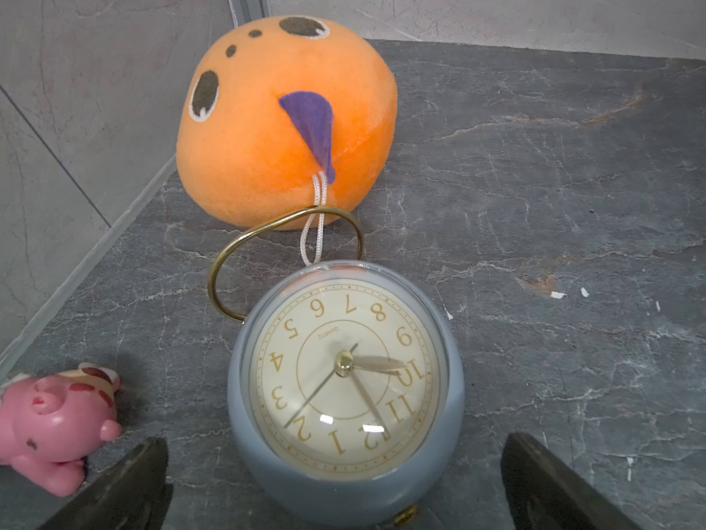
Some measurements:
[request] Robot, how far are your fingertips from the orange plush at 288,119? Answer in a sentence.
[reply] The distance from the fingertips to the orange plush at 288,119 is 121 mm.
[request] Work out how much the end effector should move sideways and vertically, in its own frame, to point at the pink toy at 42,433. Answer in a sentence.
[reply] To center the pink toy at 42,433 on the tool axis, the gripper moves 111 mm to the left and 22 mm down.
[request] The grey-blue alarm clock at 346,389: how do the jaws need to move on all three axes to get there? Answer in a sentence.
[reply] The TCP reaches the grey-blue alarm clock at 346,389 after a tool-frame translation of 3 mm to the right, 2 mm up and 24 mm forward.
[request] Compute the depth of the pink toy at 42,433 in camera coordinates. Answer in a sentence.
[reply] The pink toy at 42,433 lies at roughly 129 mm from the camera.
